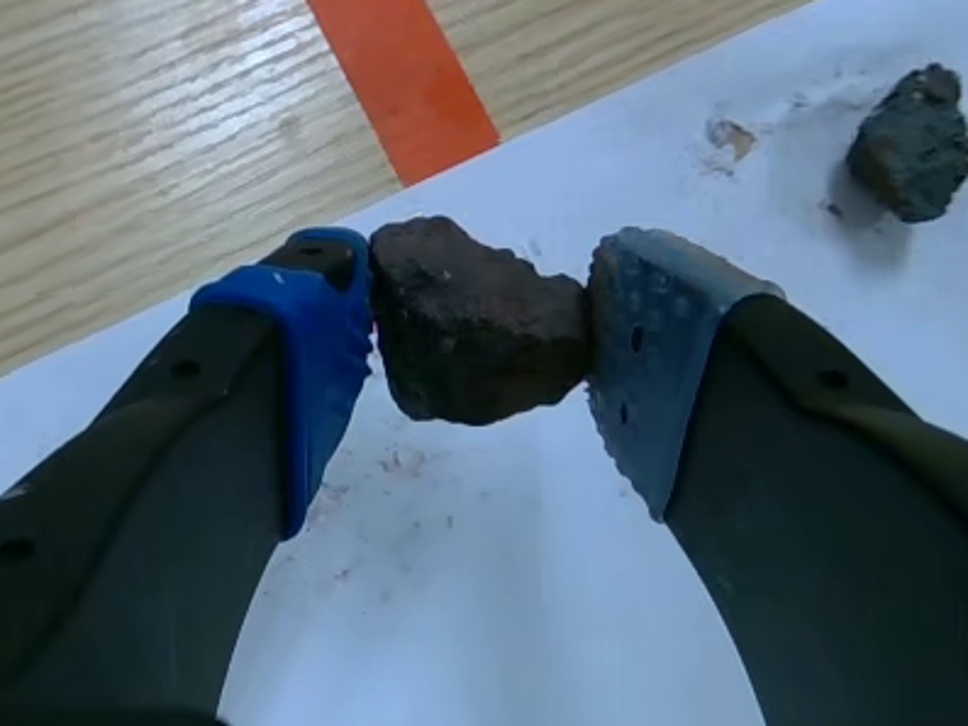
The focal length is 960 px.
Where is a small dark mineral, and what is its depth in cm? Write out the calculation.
Pixel: (486, 339)
Edge pixels: (376, 321), (588, 321)
Size in pixels = 588 - 376 = 212 px
True size ~ 3.0 cm
Distance from the camera = focal length * true size / size in pixels = 960 * 3.0 / 212 = 13.6 cm
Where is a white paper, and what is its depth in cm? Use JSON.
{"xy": [486, 651], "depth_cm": 14.9}
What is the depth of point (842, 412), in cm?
9.3
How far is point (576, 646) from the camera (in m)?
0.152
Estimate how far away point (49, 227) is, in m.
0.151
